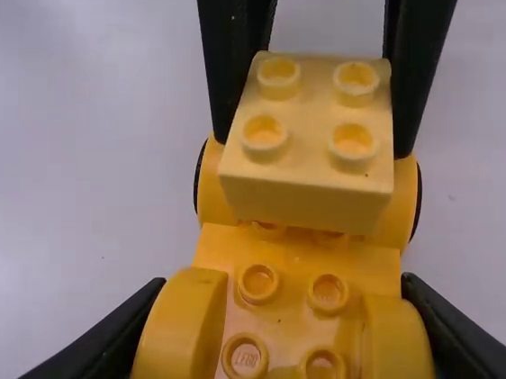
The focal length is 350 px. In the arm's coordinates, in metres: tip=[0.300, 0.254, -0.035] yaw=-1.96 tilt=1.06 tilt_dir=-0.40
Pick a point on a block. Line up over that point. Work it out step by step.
Block: pixel (306, 162)
Spot straight below the gripper: (280, 296)
Gap right in the picture: about 0.005 m
Gap up in the picture: about 0.015 m
Picture right, in the arm's axes = (cos(yaw), sin(yaw)) = (cos(-1.96), sin(-1.96)) = (-0.379, -0.925)
Picture up, in the arm's axes = (-sin(yaw), cos(yaw)) = (0.925, -0.379)
Move = gap right * picture right + gap up * picture up = 0.005 * (-0.379, -0.925) + 0.015 * (0.925, -0.379) = (0.012, -0.010) m
New position = tip + move = (0.300, 0.254) + (0.012, -0.010) = (0.312, 0.244) m
Distance to move = sqrt(0.012^2 + (-0.010)^2) = 0.016 m
Lined up before moving (within 0.02 m)? 0.016 < 0.02, so yes
